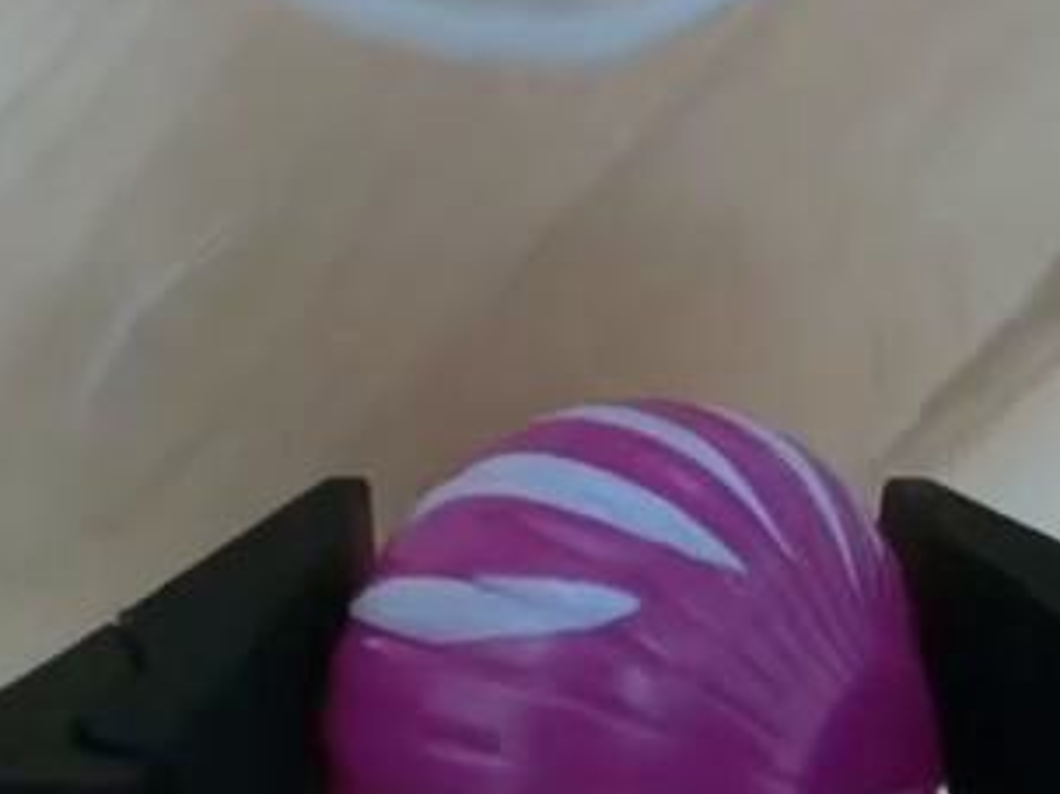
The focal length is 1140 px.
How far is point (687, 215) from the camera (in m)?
0.121
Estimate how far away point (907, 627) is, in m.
0.089
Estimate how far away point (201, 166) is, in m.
0.110
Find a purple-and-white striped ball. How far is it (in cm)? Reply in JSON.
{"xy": [634, 746], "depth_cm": 7.6}
